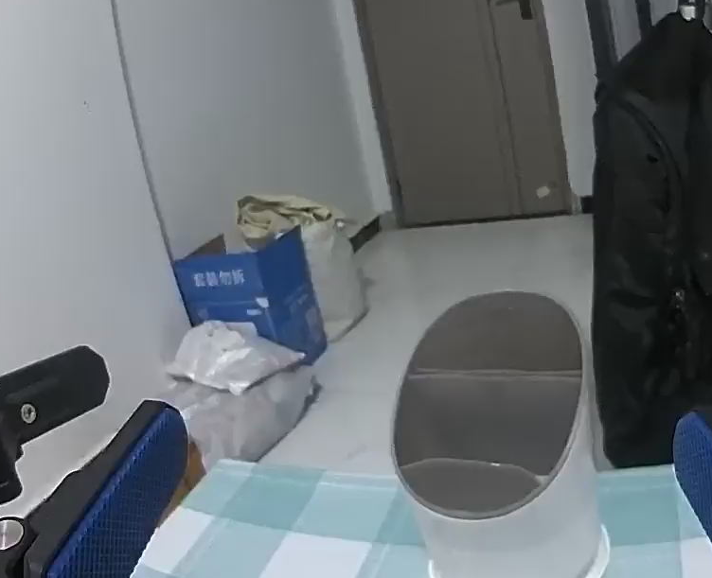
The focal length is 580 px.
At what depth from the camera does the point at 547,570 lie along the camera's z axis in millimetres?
278

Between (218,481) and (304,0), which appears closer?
(218,481)

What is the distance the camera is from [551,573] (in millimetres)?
279

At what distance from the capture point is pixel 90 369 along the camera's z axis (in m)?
0.159

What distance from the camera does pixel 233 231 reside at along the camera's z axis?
5.843ft

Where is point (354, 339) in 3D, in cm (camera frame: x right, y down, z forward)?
(-0.5, 15.0, 174.2)

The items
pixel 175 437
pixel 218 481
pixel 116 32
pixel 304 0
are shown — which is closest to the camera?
pixel 175 437

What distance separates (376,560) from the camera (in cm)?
38.3

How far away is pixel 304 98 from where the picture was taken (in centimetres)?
220.1

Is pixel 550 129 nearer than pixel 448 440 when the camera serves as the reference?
No

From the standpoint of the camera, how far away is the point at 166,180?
4.985 feet

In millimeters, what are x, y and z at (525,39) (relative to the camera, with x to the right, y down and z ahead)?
(691, -1045, 2211)

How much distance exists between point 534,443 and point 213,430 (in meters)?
0.985

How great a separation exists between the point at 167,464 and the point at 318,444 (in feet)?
3.935

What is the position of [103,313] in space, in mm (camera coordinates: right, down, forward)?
(-606, 67, 1307)

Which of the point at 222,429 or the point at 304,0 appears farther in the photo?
the point at 304,0

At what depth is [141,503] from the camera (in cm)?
9.3

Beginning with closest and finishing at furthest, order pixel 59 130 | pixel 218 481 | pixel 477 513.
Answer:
pixel 477 513, pixel 218 481, pixel 59 130

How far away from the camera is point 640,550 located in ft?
1.044

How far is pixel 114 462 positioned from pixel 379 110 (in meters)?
2.636

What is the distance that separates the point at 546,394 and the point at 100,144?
51.63 inches

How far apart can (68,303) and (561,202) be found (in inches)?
79.58

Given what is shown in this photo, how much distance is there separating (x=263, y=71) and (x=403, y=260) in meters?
0.919
